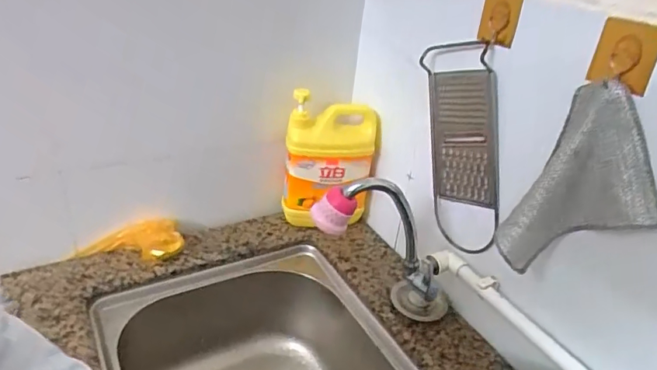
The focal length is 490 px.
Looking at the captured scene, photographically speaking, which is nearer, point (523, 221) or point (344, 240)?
point (523, 221)

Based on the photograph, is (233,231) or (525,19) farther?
(233,231)

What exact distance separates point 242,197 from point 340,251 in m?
0.248

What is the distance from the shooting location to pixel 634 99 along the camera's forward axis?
18.43 inches

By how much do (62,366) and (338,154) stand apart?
1.738ft

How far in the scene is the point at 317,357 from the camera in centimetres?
89.1

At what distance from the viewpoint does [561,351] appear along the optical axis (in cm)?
60.0

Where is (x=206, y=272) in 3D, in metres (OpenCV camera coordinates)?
(-0.193, 0.139, 0.784)

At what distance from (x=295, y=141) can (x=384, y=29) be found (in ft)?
0.798

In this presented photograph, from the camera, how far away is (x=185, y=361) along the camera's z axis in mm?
799

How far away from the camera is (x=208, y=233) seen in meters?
0.848

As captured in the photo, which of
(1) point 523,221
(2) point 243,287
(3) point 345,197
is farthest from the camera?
(2) point 243,287

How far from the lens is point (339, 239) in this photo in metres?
0.872

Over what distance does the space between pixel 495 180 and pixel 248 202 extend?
50.9cm

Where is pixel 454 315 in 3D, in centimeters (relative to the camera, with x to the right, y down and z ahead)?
(18.6, 19.1, 72.7)

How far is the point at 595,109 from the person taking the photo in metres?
0.484

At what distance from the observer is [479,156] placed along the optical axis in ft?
2.054

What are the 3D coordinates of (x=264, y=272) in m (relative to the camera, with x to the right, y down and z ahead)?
(-0.108, 0.147, 0.830)

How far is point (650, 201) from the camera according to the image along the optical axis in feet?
1.521

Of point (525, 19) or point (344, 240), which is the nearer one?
point (525, 19)

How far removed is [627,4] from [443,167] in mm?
284

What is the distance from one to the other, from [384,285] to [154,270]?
35.8cm

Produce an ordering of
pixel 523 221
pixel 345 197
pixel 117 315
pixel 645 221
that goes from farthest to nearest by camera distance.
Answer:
pixel 117 315 > pixel 345 197 > pixel 523 221 > pixel 645 221
